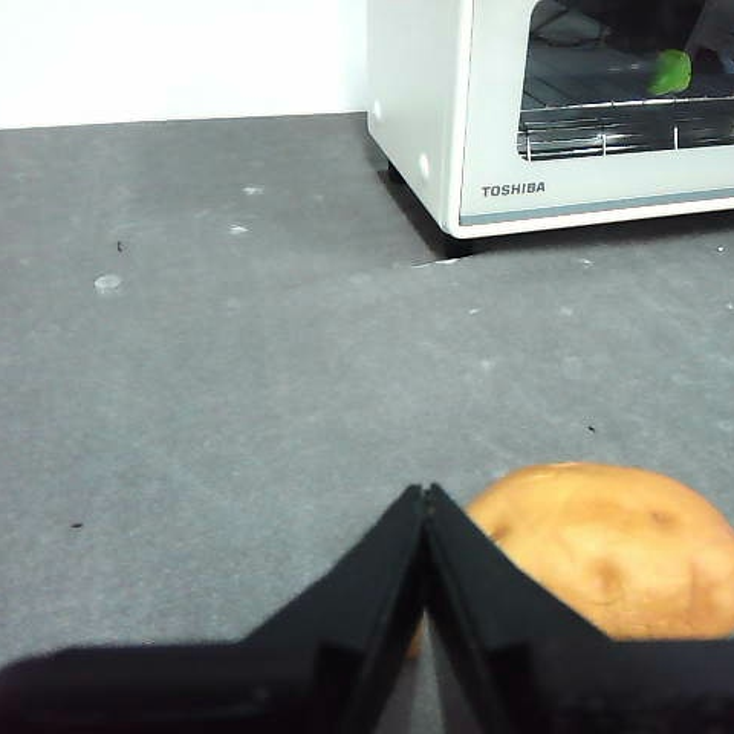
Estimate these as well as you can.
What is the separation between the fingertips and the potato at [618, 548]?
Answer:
Around 88 millimetres
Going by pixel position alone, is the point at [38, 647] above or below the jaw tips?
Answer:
Below
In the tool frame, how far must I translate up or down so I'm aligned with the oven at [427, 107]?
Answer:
Up 71 millimetres
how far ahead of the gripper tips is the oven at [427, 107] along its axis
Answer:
Around 349 millimetres
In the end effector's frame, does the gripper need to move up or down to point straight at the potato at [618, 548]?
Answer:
Down
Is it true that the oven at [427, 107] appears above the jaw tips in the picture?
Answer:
Yes
